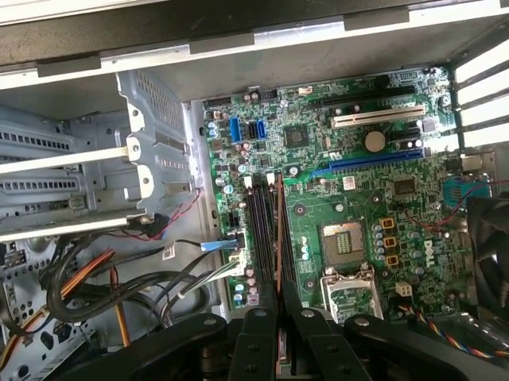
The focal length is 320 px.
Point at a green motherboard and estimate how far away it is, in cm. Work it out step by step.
Location: (358, 146)
Opposite edges: (218, 217), (467, 187)
Apparent span = √((467 − 218)² + (217 − 187)²) = 251 px
Real span ≈ 23.5 cm
Depth = focal length × real span ÷ apparent span = 320 × 23.5 ÷ 251 = 30.0 cm
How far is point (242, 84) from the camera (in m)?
0.278
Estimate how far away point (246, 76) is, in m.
0.259
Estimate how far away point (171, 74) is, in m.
0.230
